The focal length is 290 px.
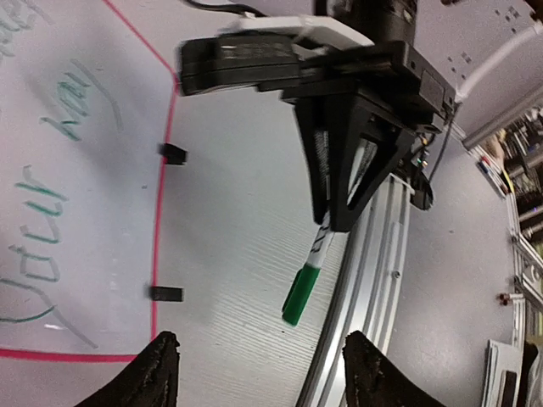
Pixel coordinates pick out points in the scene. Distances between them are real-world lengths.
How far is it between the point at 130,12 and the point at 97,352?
0.538 metres

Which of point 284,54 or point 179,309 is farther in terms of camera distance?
point 179,309

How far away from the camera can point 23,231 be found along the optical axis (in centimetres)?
13.9

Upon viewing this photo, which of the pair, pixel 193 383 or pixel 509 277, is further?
pixel 509 277

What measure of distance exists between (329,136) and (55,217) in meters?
0.188

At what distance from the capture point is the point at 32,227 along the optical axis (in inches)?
5.79

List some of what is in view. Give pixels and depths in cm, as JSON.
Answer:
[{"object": "marker", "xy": [302, 288], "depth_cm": 17.4}]

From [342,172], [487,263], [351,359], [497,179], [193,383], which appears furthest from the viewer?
[497,179]

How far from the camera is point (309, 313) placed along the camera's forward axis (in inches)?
12.65

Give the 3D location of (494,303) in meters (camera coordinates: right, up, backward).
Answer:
(0.485, -0.221, -0.448)

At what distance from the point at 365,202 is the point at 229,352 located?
21.2cm

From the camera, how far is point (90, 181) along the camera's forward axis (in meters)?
0.204

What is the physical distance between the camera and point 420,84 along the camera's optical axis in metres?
0.117

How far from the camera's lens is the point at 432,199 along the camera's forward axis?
1.566 ft

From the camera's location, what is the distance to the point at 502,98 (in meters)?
0.504

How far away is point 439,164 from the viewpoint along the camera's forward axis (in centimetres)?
54.4

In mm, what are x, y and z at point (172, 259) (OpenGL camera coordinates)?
(-97, -65, -292)

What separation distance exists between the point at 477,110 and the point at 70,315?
0.839 metres
